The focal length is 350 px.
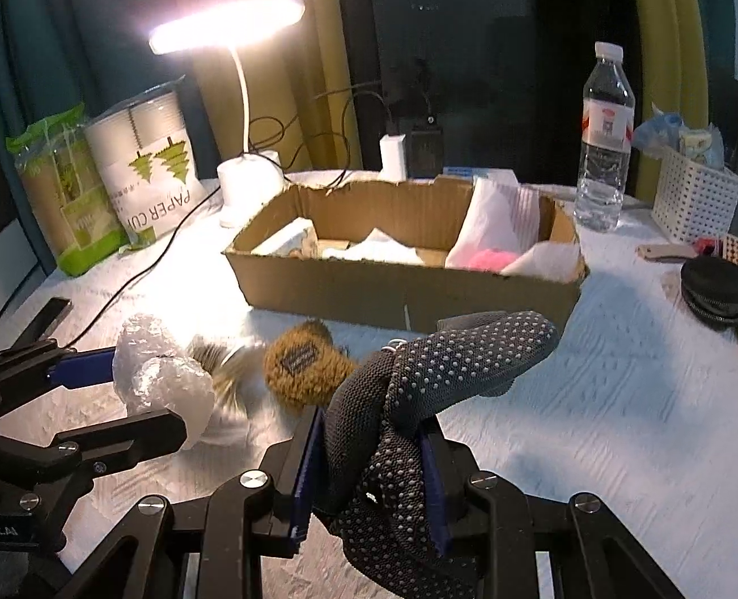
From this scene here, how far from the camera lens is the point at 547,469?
0.161m

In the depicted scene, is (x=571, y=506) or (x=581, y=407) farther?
(x=581, y=407)

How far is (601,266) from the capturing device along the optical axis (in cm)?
29.5

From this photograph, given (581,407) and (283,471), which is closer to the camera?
(283,471)

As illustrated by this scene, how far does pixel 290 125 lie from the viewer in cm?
58.7

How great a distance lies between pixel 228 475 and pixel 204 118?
2.149 feet

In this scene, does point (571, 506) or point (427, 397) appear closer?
point (571, 506)

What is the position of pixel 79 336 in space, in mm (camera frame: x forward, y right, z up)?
(298, -332, -36)

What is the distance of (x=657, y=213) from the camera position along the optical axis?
35.1 cm

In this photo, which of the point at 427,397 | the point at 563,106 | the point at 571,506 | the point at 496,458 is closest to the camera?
the point at 571,506

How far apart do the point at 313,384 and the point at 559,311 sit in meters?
0.158

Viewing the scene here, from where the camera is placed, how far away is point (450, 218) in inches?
12.31

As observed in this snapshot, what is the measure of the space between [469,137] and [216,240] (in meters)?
0.681

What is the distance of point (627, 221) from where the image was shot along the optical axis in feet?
1.190

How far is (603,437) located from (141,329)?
262 mm

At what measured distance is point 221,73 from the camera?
486 millimetres

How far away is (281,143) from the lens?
0.595 m

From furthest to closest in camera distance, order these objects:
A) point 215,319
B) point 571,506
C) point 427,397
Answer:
point 215,319, point 427,397, point 571,506

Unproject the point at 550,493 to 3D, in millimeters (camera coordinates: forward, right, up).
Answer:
(149, 100, -104)

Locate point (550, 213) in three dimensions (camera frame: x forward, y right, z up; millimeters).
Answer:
(271, 159, 78)

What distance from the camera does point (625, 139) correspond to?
266 millimetres

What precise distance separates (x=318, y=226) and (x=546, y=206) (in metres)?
0.226

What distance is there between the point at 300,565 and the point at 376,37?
0.901 meters
